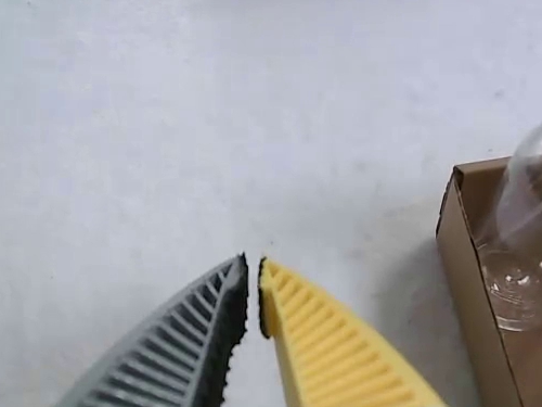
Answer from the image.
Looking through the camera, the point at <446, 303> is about 8.2 in away.
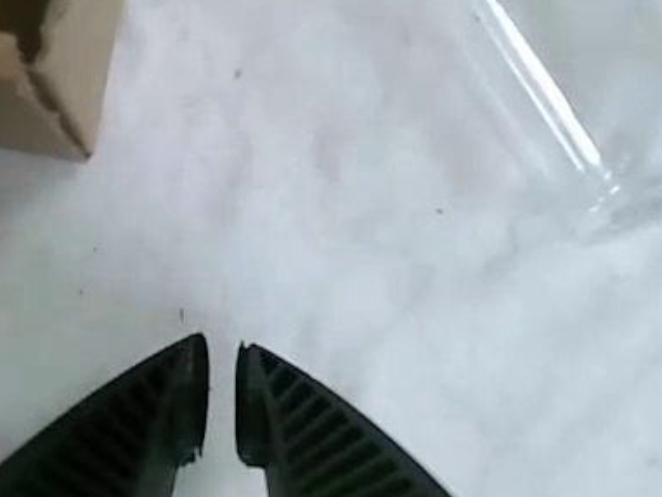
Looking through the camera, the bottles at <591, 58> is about 7.8 in away.
